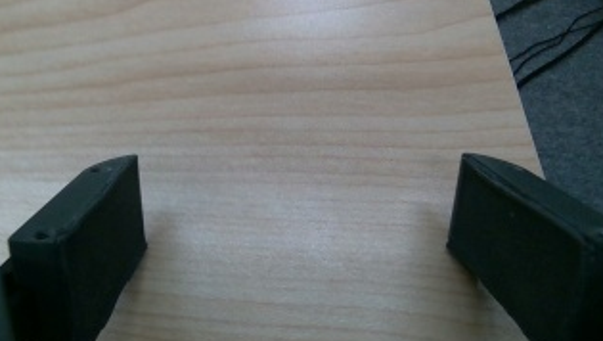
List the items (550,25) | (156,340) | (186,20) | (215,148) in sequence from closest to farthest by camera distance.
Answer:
(156,340), (215,148), (186,20), (550,25)

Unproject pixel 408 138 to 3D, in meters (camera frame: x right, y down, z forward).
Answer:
(0.030, -0.009, 0.121)

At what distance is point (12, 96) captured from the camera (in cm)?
11.8

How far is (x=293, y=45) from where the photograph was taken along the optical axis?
0.13 meters

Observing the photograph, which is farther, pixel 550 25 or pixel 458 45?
pixel 550 25

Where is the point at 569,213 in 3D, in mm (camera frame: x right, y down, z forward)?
(40, 6, 67)

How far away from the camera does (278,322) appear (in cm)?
9.6

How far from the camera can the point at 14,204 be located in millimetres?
104

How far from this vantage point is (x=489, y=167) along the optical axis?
83 mm

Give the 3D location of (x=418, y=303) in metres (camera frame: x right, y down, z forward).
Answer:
(0.027, 0.031, 0.101)

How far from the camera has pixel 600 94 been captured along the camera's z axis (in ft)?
3.60

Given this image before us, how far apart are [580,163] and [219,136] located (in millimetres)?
1097

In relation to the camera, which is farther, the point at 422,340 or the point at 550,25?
the point at 550,25

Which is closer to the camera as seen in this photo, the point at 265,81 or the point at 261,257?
the point at 261,257

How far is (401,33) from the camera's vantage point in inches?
5.47

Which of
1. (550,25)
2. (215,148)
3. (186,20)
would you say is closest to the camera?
(215,148)

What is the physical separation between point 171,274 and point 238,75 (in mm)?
63

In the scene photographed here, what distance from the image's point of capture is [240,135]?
0.12 meters

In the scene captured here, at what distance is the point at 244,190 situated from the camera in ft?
0.36

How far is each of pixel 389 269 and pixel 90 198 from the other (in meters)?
0.07

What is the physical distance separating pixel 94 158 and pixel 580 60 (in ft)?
4.39

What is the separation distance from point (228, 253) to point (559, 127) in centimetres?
114.0

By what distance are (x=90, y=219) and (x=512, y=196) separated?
0.232 ft
